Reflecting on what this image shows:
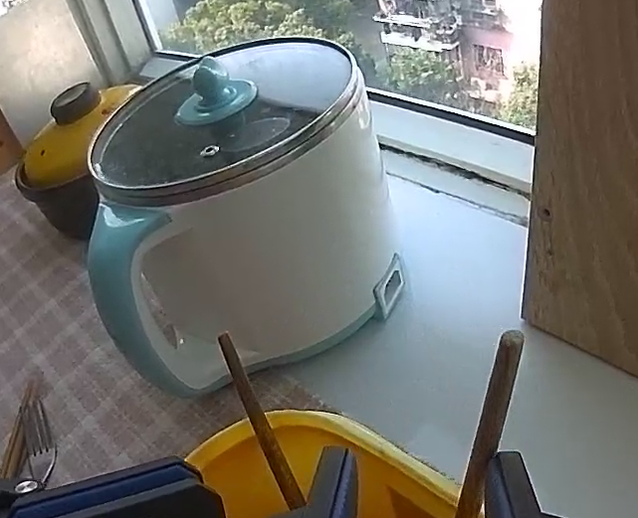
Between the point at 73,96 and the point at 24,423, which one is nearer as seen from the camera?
the point at 24,423

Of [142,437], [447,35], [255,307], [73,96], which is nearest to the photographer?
[255,307]

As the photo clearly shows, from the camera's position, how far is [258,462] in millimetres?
198

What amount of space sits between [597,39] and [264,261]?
0.201m

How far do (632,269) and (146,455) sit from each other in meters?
0.306

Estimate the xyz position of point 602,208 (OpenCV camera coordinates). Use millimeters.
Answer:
(140, -27, 281)

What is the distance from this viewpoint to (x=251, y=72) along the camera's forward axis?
372 millimetres

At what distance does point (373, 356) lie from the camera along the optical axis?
0.378 metres

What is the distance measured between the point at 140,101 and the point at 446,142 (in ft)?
0.812

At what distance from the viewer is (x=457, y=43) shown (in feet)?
1.507

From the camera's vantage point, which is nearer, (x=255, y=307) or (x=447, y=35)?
(x=255, y=307)

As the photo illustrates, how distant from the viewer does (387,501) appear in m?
0.197

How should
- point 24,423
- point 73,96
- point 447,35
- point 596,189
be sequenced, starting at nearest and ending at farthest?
1. point 596,189
2. point 24,423
3. point 447,35
4. point 73,96

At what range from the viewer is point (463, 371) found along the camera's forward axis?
0.353 meters

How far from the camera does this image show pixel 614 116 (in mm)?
252

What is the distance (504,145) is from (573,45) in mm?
223

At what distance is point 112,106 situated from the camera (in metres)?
0.532

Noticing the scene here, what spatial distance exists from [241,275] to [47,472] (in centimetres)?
20.4

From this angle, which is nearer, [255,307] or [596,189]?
[596,189]

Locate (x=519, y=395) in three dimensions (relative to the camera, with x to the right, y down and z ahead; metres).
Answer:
(0.113, 0.078, 0.330)

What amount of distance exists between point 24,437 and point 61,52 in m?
0.550

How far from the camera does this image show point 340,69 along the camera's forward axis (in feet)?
1.126

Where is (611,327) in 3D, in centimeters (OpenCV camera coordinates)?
(16.2, 3.7, 31.2)
